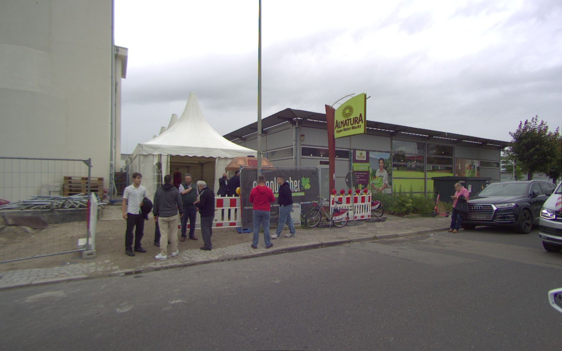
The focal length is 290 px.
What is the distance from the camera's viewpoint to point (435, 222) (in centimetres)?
1129

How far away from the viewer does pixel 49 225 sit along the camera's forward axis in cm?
848

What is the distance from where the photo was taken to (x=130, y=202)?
6401mm

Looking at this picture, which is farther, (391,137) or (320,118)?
(391,137)

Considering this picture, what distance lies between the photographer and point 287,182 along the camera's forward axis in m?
8.25

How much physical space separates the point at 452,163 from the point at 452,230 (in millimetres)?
16483

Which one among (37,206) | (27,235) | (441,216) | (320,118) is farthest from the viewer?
(320,118)

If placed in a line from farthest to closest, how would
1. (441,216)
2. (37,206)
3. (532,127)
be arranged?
1. (532,127)
2. (441,216)
3. (37,206)

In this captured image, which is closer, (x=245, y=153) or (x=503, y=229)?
(x=503, y=229)

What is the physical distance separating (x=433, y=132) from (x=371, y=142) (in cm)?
568

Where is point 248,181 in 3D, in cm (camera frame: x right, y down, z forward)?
(-106, 12, 888)

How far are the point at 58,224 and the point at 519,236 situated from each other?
13389 mm

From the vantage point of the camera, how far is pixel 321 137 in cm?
1685

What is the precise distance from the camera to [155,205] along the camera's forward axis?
633 cm

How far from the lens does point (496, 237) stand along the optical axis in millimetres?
8166

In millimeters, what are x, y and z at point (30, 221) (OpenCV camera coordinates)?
(-7193, 1207, 8219)

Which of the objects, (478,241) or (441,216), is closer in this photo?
(478,241)

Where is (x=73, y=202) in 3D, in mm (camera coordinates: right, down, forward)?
(-6811, 786, 9356)

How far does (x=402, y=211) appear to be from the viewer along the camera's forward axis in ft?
43.6

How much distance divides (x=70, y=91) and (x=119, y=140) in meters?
22.5

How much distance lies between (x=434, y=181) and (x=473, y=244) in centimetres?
1349

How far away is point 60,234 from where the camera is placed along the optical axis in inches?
299

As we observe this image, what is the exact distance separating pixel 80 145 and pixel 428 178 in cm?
2195
